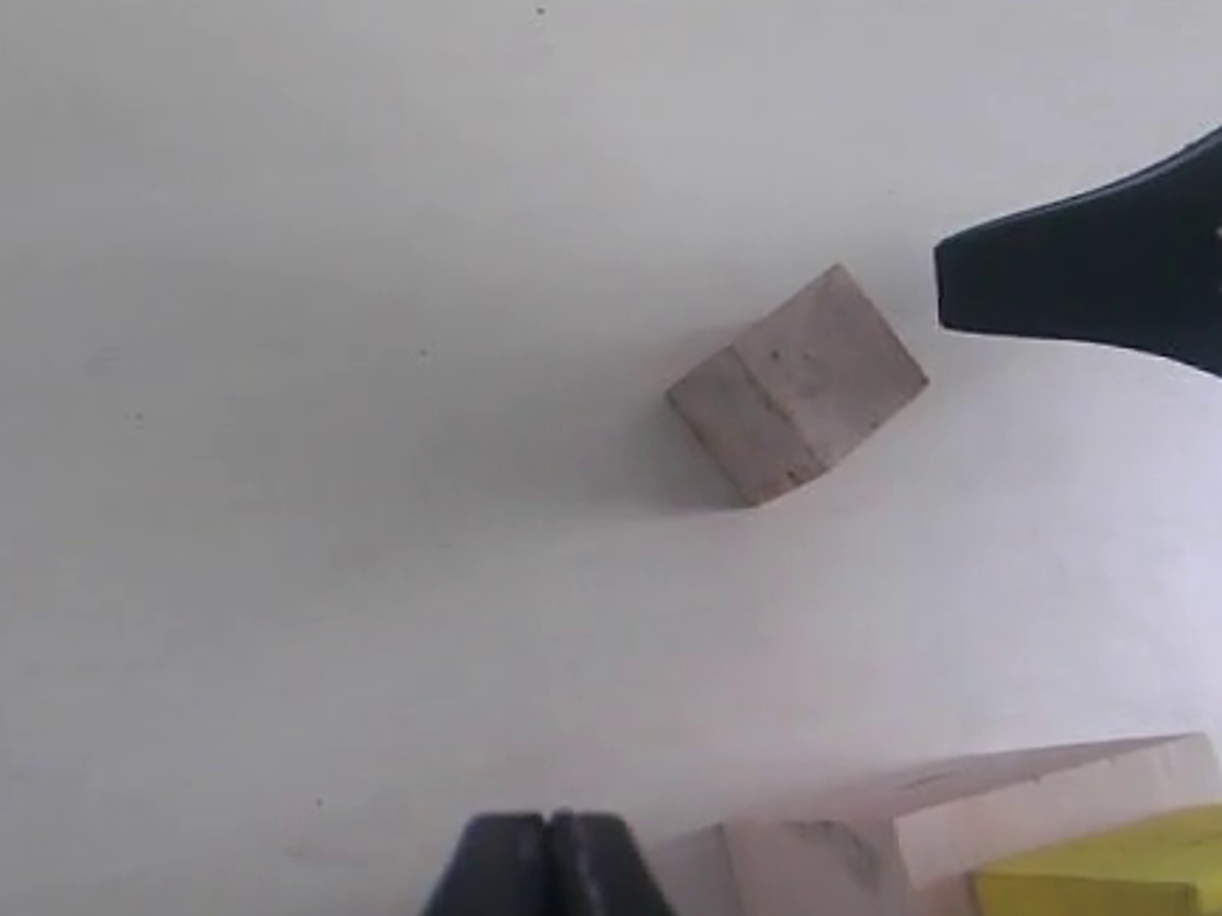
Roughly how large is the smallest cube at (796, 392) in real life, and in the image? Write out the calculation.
True size ≈ 5.4 cm
Endpoints: (711, 457), (886, 325)
Size in the image = √((886 − 711)² + (457 − 325)²) = 219 px
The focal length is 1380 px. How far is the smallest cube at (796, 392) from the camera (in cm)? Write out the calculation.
Depth = focal length × true size ÷ size in the image = 1380 × 5.4 ÷ 219 = 34.0 cm
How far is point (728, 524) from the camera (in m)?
0.360
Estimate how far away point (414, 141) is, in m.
0.356
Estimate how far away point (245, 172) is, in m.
0.340
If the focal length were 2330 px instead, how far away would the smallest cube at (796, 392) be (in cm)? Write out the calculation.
Depth = focal length × true size ÷ size in the image = 2330 × 5.4 ÷ 219 = 57.5 cm
